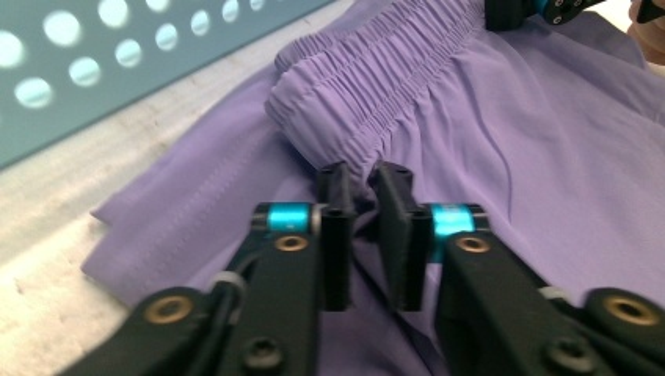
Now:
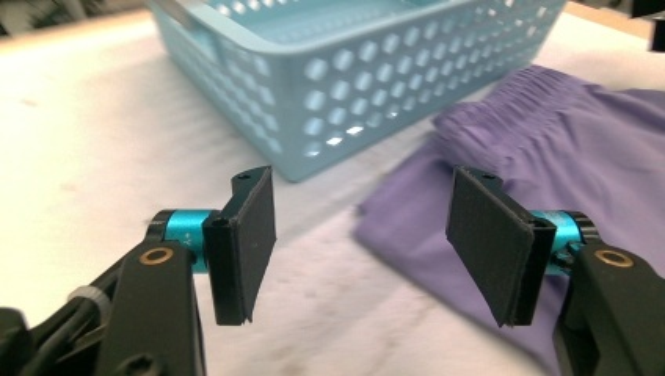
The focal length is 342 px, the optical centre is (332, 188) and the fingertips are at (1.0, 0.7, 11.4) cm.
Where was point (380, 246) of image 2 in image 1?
[122, 289]
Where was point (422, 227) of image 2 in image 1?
[204, 244]
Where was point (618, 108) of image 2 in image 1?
[531, 51]
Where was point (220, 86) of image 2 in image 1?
out of view
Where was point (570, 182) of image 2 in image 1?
[460, 164]
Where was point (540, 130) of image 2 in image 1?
[426, 87]
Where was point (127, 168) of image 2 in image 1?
out of view
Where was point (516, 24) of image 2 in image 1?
out of view
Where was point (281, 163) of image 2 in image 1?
out of view
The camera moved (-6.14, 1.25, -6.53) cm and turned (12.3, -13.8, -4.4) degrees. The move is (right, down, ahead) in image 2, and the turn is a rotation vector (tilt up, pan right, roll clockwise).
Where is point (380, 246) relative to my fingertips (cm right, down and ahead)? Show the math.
Match in image 1: (122, 289)
Lens distortion: small
Without the rotation = (122, 289) rotated by (-12.3, 13.8, 4.4) degrees = (202, 345)
Parallax in x = 202 - 380 = -178 px
Pixels from centre = 202 - 332 = -130 px
Depth = (focal length * move right - pixels from centre * move ahead) / parallax = (342 * (-6.14) - (-130) * (-6.53)) / (-178) = (-2099.88 - 848.9) / (-178) = -2948.78 / (-178) = 16.6 cm
Right of the camera = (x - centre x) * depth / focal length = (380 - 332) * 16.6 / 342 = 2.3 cm
Down from the camera = (y - centre y) * depth / focal length = (246 - 188) * 16.6 / 342 = 2.8 cm
From the fingertips = (right, down, depth) - fingertips = (2.3, 2.8, 16.6) - (1.0, 0.7, 11.4) = (1.3, 2.1, 5.2) cm
Is that point where the fingertips would close? no
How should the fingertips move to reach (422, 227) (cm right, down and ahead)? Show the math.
Match in image 1: (204, 244)
Lens distortion: small
Without the rotation = (204, 244) rotated by (-12.3, 13.8, 4.4) degrees = (281, 311)
Parallax in x = 281 - 422 = -141 px
Pixels from centre = 281 - 332 = -51 px
Depth = (focal length * move right - pixels from centre * move ahead) / parallax = (342 * (-6.14) - (-51) * (-6.53)) / (-141) = (-2099.88 - 333.03) / (-141) = -2432.91 / (-141) = 17.3 cm
Right of the camera = (x - centre x) * depth / focal length = (422 - 332) * 17.3 / 342 = 4.6 cm
Down from the camera = (y - centre y) * depth / focal length = (227 - 188) * 17.3 / 342 = 2.0 cm
From the fingertips = (right, down, depth) - fingertips = (4.6, 2.0, 17.3) - (1.0, 0.7, 11.4) = (3.6, 1.3, 5.9) cm
Is that point where the fingertips would close? no
